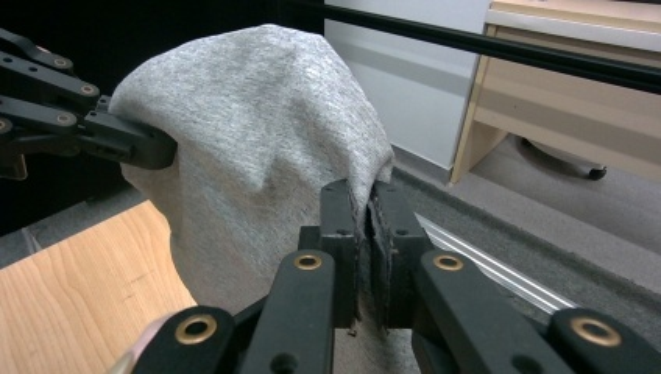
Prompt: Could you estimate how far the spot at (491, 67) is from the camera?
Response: Maybe 1.174 m.

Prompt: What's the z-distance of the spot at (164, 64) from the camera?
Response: The spot at (164, 64) sits about 0.152 m away.

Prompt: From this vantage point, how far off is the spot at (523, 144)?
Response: I'd say 1.720 m.

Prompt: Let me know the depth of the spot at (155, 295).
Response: Approximately 0.421 m.

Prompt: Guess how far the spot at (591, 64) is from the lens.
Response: Approximately 0.694 m.

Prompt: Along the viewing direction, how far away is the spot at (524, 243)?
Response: About 1.220 m.

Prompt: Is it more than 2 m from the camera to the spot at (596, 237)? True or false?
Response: false

